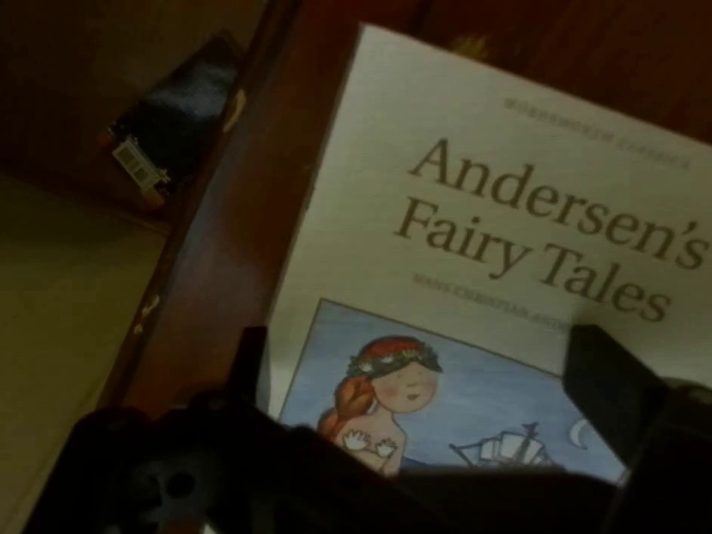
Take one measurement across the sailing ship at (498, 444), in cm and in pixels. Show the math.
True size: about 2.9 cm
Edges: (449, 446), (544, 444)
Size in pixels = sqrt((544 - 449)^2 + (446 - 444)^2) = 95 px
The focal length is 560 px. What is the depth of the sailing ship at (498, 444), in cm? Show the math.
Depth = focal length * true size / size in pixels = 560 * 2.9 / 95 = 17.1 cm
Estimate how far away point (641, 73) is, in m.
0.158
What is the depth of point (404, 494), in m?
0.079
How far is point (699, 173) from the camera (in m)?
0.142
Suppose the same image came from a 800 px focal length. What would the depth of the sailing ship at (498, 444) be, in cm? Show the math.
Depth = focal length * true size / size in pixels = 800 * 2.9 / 95 = 24.4 cm
